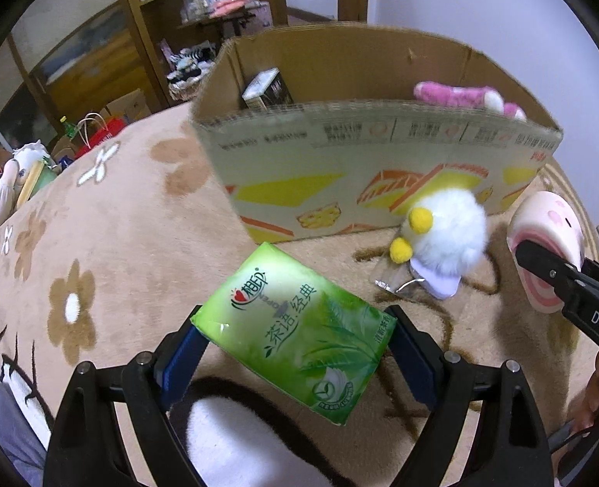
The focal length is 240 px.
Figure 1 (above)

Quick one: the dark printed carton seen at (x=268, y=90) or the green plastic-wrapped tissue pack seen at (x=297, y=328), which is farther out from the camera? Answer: dark printed carton
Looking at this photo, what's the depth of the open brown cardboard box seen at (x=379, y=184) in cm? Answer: 12.3
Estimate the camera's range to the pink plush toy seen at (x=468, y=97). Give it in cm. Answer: 12.4
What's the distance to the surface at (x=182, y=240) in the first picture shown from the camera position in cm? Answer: 17.9
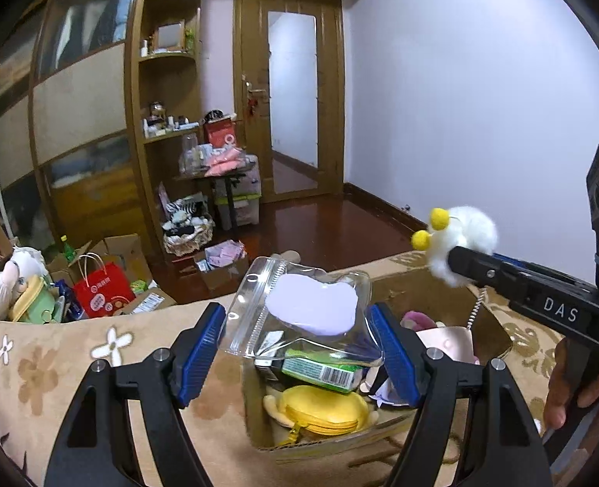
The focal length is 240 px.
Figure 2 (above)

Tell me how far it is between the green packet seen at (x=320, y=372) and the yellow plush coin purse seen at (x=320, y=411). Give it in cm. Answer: 4.2
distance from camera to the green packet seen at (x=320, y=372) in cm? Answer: 20.6
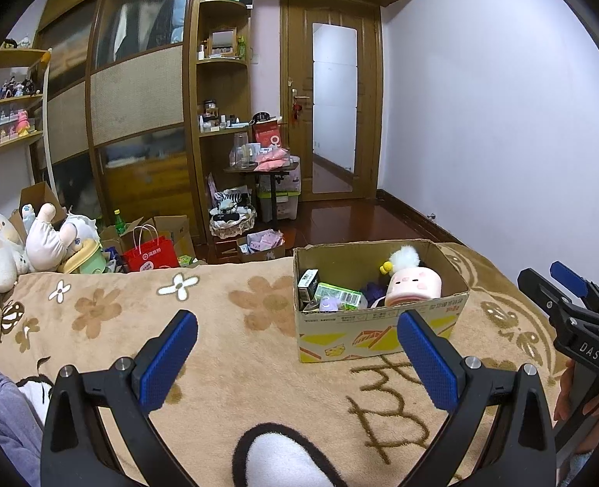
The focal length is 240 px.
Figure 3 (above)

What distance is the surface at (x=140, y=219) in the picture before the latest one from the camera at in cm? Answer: 107.6
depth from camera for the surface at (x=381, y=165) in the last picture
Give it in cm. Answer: 212.4
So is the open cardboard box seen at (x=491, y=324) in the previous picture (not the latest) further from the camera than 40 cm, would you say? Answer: No.
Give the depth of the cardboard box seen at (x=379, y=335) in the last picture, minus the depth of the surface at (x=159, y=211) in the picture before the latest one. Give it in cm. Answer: -82.5
